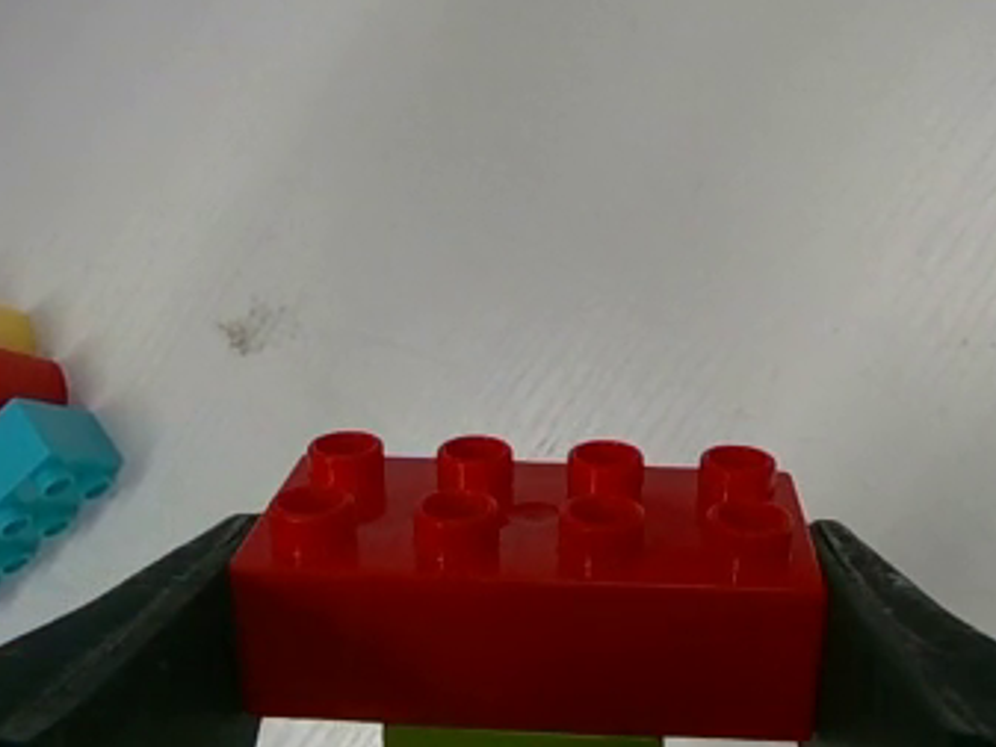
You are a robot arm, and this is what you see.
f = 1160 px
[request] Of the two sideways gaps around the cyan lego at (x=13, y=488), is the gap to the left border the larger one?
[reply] no
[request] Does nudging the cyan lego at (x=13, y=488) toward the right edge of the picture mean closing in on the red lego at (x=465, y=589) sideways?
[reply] yes
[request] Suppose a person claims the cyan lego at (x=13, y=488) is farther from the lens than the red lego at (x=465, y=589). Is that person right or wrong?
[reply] right
